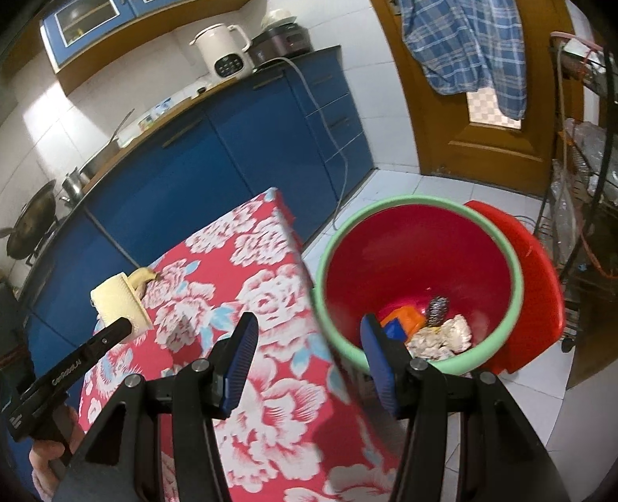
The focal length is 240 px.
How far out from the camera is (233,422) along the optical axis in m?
0.179

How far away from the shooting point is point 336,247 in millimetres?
314

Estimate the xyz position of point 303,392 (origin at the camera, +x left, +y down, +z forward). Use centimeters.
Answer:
(0.5, 12.1, 18.2)

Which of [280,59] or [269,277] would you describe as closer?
[269,277]

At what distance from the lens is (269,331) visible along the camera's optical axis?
242mm

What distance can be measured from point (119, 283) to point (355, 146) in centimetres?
123.4

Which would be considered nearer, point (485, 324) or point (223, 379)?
point (223, 379)

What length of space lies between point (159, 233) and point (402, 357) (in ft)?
2.481

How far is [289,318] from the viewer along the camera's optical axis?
24.2 cm

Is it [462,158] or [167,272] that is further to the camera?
[462,158]

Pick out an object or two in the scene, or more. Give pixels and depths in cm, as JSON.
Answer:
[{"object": "orange-and-blue wrapper", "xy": [403, 320], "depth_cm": 39.7}, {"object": "metal scourer", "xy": [438, 309], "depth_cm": 39.9}]

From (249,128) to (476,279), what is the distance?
80.4cm

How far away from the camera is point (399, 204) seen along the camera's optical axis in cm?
32.3

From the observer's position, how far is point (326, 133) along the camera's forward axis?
1.023 metres

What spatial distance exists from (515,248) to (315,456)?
0.361 meters

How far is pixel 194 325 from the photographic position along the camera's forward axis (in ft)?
0.949

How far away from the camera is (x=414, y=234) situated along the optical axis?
0.343 m

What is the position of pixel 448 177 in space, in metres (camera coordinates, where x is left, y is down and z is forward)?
(-0.738, -0.391, 1.092)
